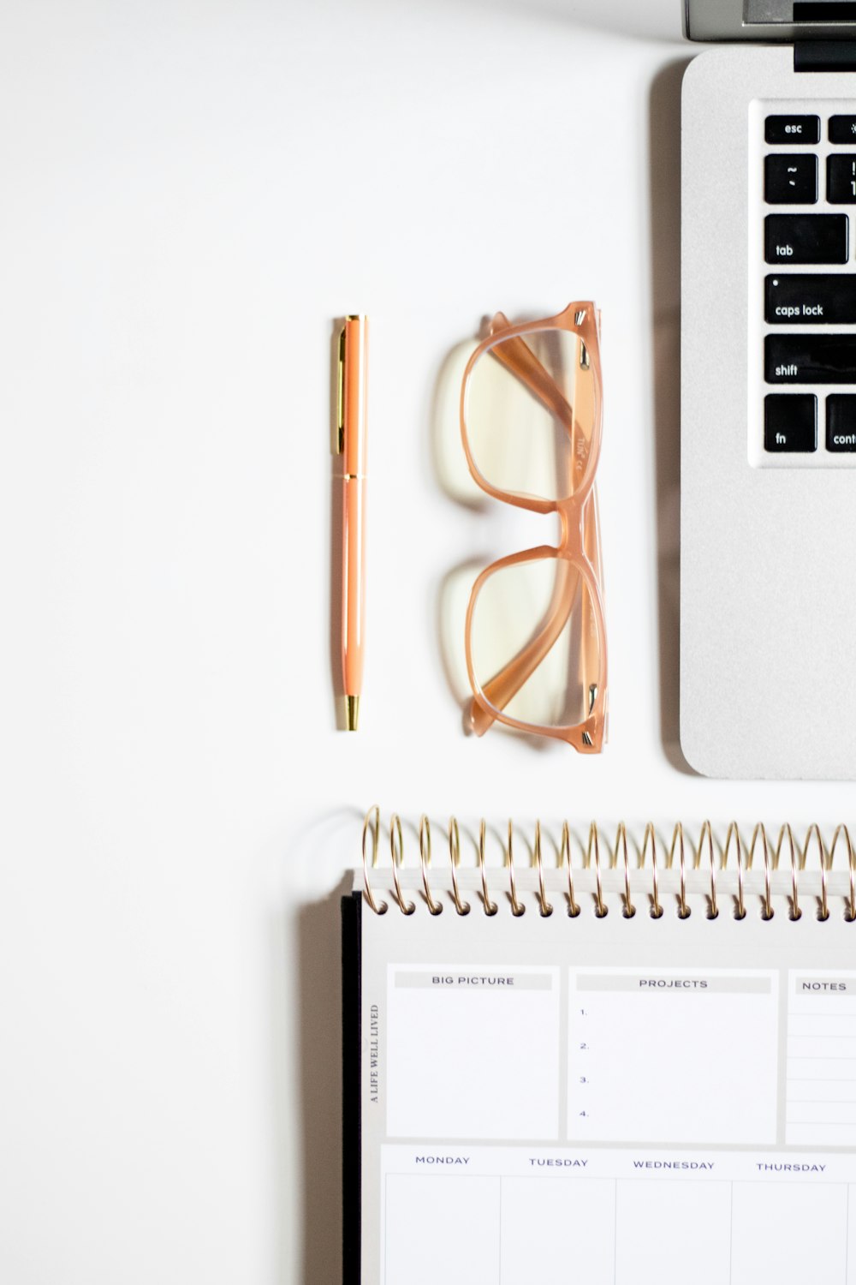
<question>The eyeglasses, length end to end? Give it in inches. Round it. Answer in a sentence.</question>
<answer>End to end, the eyeglasses spans about 5 inches.</answer>
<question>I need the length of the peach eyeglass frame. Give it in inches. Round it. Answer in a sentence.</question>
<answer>The physical length of the peach eyeglass frame comes to roughly 5 inches.</answer>
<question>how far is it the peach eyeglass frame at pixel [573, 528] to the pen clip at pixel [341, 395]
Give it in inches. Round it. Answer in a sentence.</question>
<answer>The distance from the peach eyeglass frame at pixel [573, 528] to the pen clip at pixel [341, 395] is 3 inches.</answer>
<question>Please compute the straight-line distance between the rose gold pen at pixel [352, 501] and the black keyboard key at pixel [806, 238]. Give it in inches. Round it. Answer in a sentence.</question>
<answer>The segment joining the rose gold pen at pixel [352, 501] and the black keyboard key at pixel [806, 238] has a length of 6 inches.</answer>
